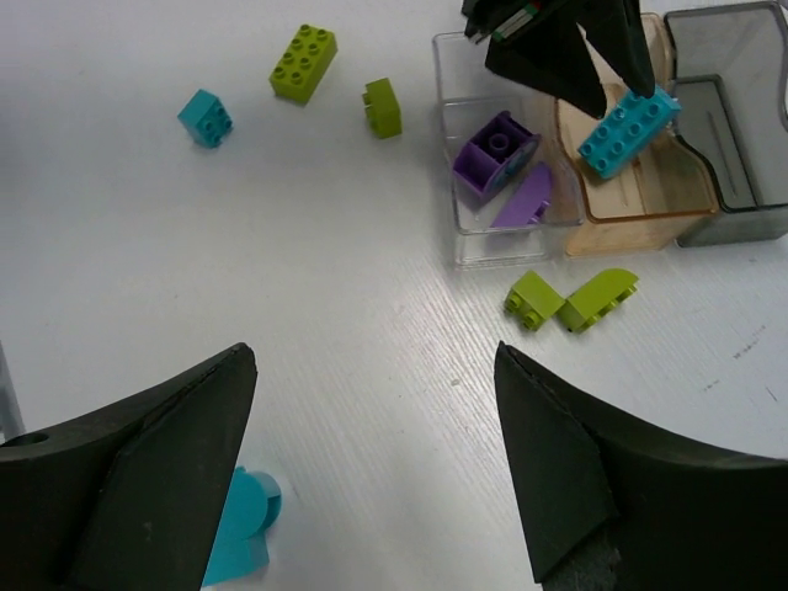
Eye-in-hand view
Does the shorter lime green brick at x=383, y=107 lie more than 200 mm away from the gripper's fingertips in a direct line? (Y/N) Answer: Y
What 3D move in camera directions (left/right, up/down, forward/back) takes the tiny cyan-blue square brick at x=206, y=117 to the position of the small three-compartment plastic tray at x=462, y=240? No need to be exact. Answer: 194 mm right / 107 mm down / 68 mm back
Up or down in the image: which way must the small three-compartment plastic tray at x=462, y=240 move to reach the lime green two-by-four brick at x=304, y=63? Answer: up
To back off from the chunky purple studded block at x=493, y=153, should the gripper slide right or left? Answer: left
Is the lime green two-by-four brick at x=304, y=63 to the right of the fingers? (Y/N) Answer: N
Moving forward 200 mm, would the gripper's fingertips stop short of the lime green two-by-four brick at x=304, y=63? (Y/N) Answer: Y
